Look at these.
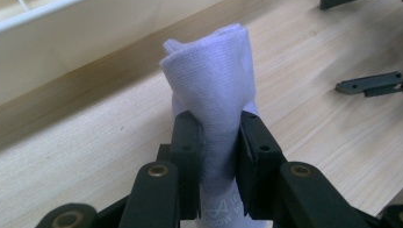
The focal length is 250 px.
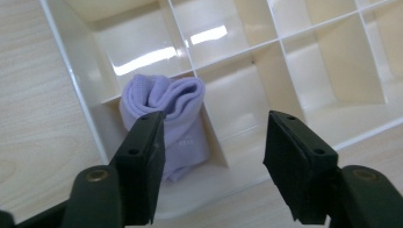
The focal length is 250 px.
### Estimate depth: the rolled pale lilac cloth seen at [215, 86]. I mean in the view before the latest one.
8.5 cm

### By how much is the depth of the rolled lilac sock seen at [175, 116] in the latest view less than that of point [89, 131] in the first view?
2.7 cm

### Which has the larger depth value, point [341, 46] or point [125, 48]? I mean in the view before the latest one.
Point [341, 46]

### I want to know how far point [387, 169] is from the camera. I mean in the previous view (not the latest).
22.4 cm

